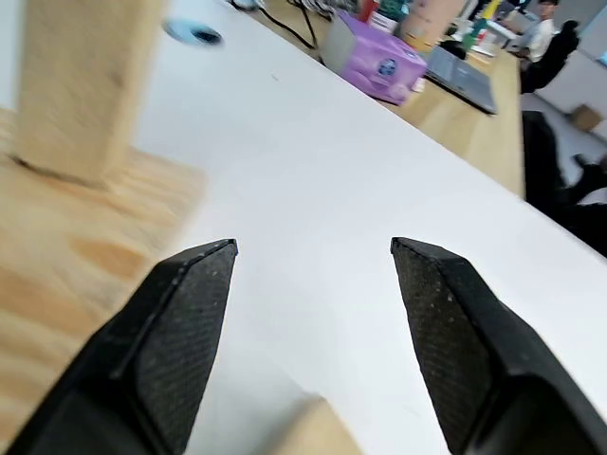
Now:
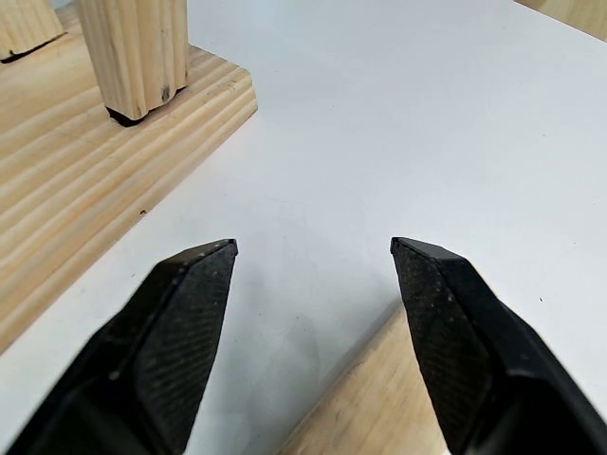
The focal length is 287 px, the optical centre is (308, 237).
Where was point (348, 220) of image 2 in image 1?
[245, 315]
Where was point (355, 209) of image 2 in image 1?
[253, 303]
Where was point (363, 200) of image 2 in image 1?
[263, 292]
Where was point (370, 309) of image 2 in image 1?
[261, 428]
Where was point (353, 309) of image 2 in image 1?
[241, 431]
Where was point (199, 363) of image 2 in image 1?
on the gripper
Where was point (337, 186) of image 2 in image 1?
[236, 275]
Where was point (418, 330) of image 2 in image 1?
on the gripper
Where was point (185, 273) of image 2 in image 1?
on the gripper
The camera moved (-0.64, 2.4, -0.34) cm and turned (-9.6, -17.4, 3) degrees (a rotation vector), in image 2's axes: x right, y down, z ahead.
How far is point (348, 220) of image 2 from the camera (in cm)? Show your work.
Match in image 1: (245, 315)
Lens distortion: small
Without the rotation = (245, 315) rotated by (9.6, 17.4, -3) degrees = (337, 265)
Disparity in y = 265 - 220 = 45 px
Pixels from centre = 265 - 237 = 28 px
Depth = (focal length * move down - pixels from centre * move ahead) / disparity = (287 * 2.4 - 28 * (-0.34)) / 45 = (688.8 - (-9.52)) / 45 = 698.32 / 45 = 15.5 cm
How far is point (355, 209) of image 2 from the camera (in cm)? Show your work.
Match in image 1: (253, 303)
Lens distortion: small
Without the rotation = (253, 303) rotated by (9.6, 17.4, -3) degrees = (344, 253)
Disparity in y = 253 - 209 = 44 px
Pixels from centre = 253 - 237 = 16 px
Depth = (focal length * move down - pixels from centre * move ahead) / disparity = (287 * 2.4 - 16 * (-0.34)) / 44 = (688.8 - (-5.44)) / 44 = 694.24 / 44 = 15.8 cm
